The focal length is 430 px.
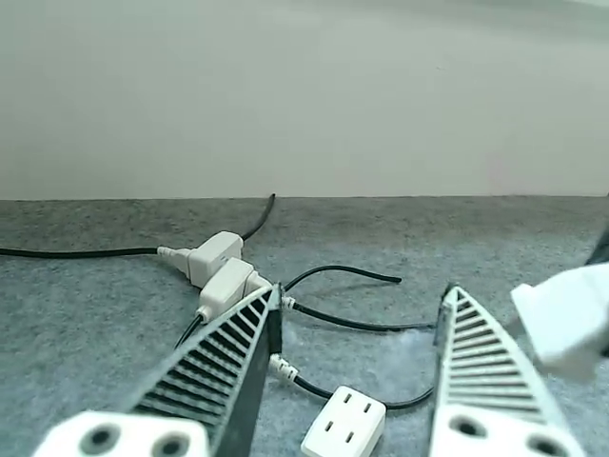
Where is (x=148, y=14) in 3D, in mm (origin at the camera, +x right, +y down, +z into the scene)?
(-136, -187, 376)

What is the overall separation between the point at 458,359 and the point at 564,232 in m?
0.490

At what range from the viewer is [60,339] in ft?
0.912

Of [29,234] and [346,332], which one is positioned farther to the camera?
[29,234]

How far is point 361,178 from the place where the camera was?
1.692ft

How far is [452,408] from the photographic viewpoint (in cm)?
7.8

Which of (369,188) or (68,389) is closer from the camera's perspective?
(68,389)

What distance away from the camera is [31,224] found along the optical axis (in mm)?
388

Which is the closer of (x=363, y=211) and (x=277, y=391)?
(x=277, y=391)

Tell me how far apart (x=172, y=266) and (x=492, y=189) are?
17.00 inches

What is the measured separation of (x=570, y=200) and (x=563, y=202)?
0.018 m

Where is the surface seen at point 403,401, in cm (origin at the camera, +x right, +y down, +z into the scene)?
(6.2, 10.7, 26.8)

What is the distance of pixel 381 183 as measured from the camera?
52.6cm

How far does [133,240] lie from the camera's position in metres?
0.385

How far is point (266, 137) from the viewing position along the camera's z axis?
1.506 feet

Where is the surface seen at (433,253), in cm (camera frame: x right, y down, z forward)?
(12.9, 2.5, 42.9)

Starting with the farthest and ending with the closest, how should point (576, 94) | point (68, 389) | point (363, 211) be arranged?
1. point (576, 94)
2. point (363, 211)
3. point (68, 389)

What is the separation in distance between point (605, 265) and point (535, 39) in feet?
1.599

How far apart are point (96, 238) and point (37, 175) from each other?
0.102 m

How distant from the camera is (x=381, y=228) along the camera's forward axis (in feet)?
1.503

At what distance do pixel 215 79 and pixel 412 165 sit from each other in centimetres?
25.3

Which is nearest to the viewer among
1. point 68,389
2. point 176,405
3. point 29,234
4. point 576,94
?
point 176,405

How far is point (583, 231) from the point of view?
1.679 ft
